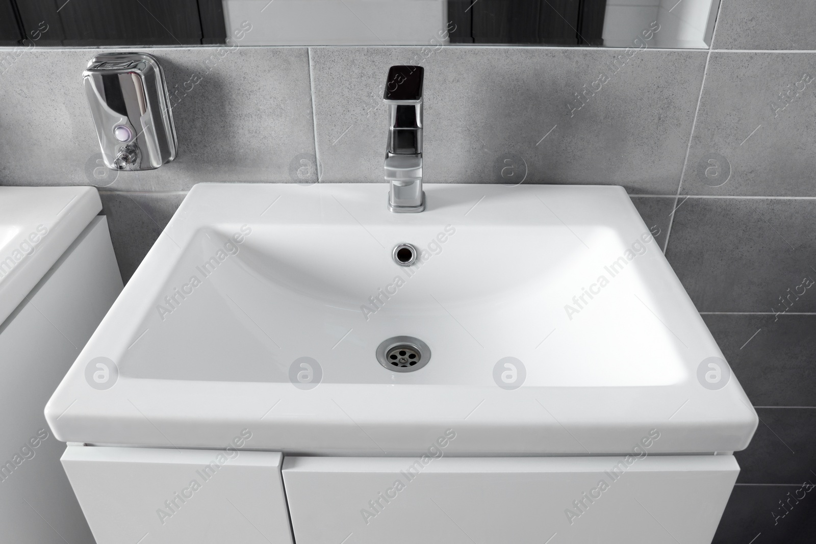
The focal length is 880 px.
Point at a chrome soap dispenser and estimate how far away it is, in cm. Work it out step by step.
Location: (130, 110)
Opposite edges: (112, 53), (149, 169)
Apparent size = √((149 − 112)² + (169 − 53)²) = 122 px
Actual size ≈ 15.4 cm
Distance from the camera = focal length × actual size / apparent size = 880 × 15.4 / 122 = 111.1 cm
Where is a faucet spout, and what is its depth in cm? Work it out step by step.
Location: (404, 139)
Opposite edges: (404, 66), (406, 213)
Apparent size = √((406 − 404)² + (213 − 66)²) = 147 px
Actual size ≈ 17.6 cm
Distance from the camera = focal length × actual size / apparent size = 880 × 17.6 / 147 = 105.4 cm
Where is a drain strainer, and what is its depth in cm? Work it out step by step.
Location: (403, 354)
Opposite edges: (377, 353), (430, 354)
Apparent size = √((430 − 377)² + (354 − 353)²) = 53 px
Actual size ≈ 6.6 cm
Distance from the camera = focal length × actual size / apparent size = 880 × 6.6 / 53 = 109.6 cm
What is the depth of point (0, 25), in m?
1.136
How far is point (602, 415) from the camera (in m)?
0.855
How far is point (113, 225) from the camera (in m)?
1.270
